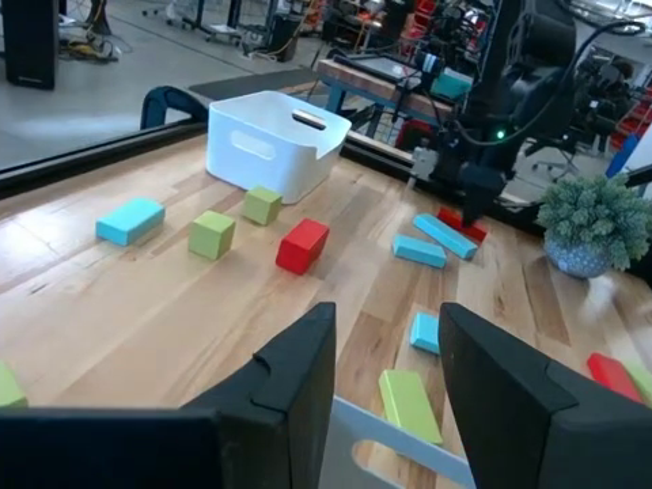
How much lateral travel brings the tool tip in line with the yellow-green cube at pixel column 211, row 231?
(A) left by 135 mm
(B) right by 135 mm
(A) left by 135 mm
How much more forward travel do the fingers need to be level with the red block at pixel column 302, row 245?
(A) 489 mm
(B) 285 mm
(B) 285 mm
Which way, and how far, should the hand shift sideways to be centered on the red block at pixel column 302, row 245?
(A) left by 60 mm
(B) right by 60 mm
(A) left by 60 mm
how far is the small teal block at pixel column 121, row 228 off the gripper centerline, left or right?
(A) right by 204 mm
(B) left by 204 mm
(B) left by 204 mm
The small teal block at pixel column 121, row 228 — how far ahead of the fingertips along the approach axis?
(A) 249 mm
(B) 406 mm
(A) 249 mm
